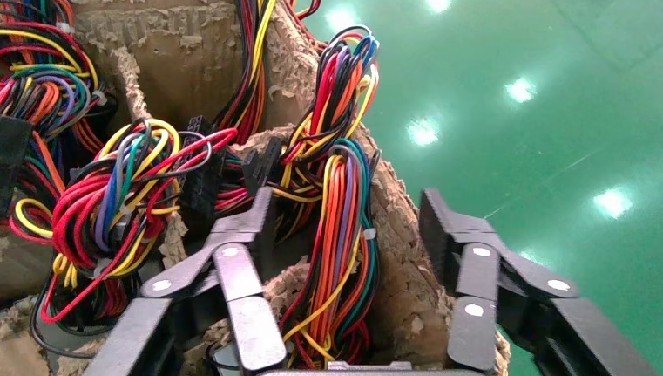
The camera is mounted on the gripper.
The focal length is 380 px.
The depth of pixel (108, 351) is 0.076 metres.
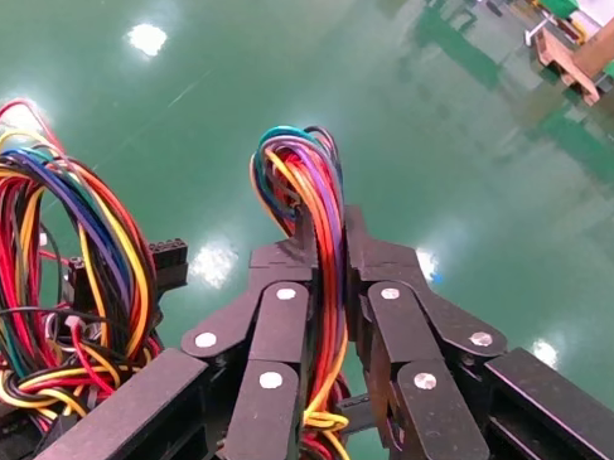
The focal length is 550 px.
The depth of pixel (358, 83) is 2.628 metres.
